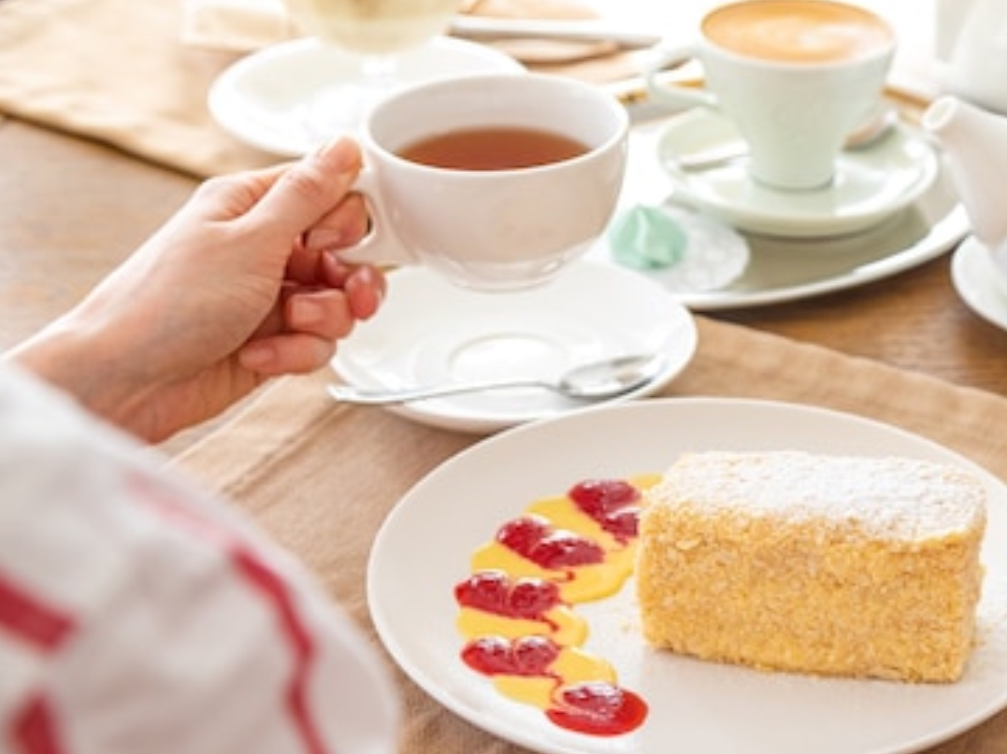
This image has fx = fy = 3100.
<question>The teaspoon at (565, 385): how long? Round it. Don't use digits.</question>
<answer>Fourteen centimetres</answer>
<question>From end to end, how long is the white saucer at (511, 340)? Round it. Don't use digits.</question>
<answer>Sixteen centimetres</answer>
<question>Work out how far the teaspoon at (565, 385) is from the camera's viewpoint. Round it. Don't use digits.</question>
<answer>One hundred thirty-one centimetres</answer>
